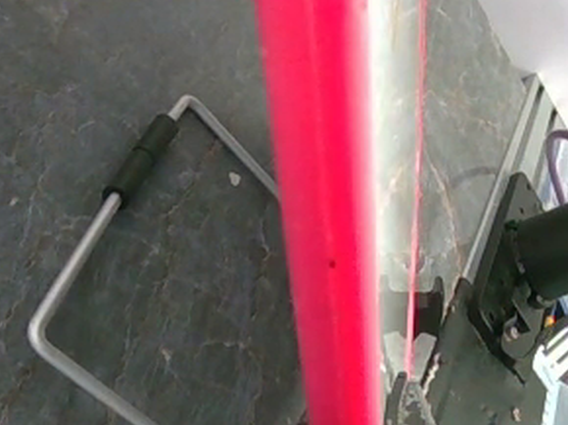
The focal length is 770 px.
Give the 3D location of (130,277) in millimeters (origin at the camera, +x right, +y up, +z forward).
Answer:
(-55, -24, 284)

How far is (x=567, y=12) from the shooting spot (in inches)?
29.14

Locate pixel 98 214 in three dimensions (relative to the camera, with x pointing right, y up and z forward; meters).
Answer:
(-0.065, -0.001, 0.284)

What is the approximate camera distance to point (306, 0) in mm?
50

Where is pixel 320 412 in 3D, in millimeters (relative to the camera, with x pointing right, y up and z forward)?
(3, -18, 67)

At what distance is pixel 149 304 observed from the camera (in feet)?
0.939

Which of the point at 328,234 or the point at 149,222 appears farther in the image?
the point at 149,222

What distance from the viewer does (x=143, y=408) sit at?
10.45 inches

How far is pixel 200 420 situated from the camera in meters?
0.282

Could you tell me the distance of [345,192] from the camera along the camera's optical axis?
56 mm

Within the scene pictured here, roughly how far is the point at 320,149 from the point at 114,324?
0.751 feet

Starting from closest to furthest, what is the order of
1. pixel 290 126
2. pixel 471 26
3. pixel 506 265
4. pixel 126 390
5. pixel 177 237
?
pixel 290 126 < pixel 126 390 < pixel 177 237 < pixel 506 265 < pixel 471 26

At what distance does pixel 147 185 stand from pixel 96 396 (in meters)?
0.091

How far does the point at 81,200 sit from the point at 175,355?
2.53 inches

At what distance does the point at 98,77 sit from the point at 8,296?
10.3cm

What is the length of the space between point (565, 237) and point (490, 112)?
0.569ft

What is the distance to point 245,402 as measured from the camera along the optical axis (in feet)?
0.994

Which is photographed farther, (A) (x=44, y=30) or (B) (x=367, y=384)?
(A) (x=44, y=30)

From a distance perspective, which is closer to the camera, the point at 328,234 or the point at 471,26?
the point at 328,234

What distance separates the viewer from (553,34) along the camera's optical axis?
75.5cm

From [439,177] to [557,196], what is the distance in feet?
0.713

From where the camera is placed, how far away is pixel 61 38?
1.007 feet

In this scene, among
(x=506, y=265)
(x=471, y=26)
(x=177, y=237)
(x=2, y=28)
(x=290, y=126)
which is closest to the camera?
(x=290, y=126)
